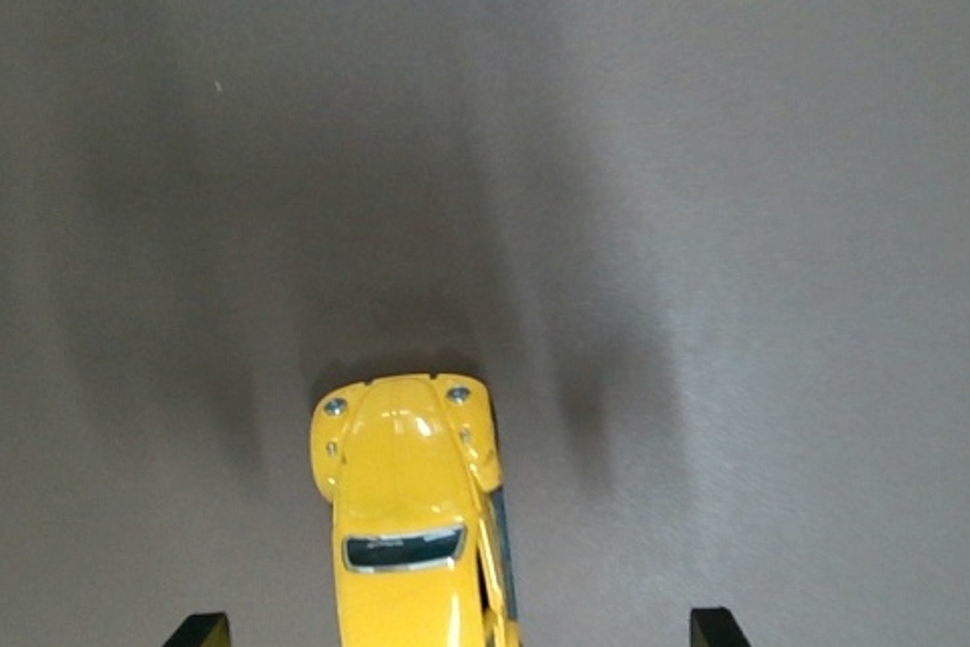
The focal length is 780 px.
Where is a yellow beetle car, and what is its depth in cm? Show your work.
Pixel: (404, 459)
Opposite edges: (335, 584), (508, 560)
Apparent span = √((508 - 335)² + (584 - 560)²) = 175 px
Real span ≈ 4.1 cm
Depth = focal length × real span / apparent span = 780 × 4.1 / 175 = 18.3 cm
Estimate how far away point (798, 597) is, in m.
0.22
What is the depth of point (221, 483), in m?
0.21
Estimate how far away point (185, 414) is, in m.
0.21
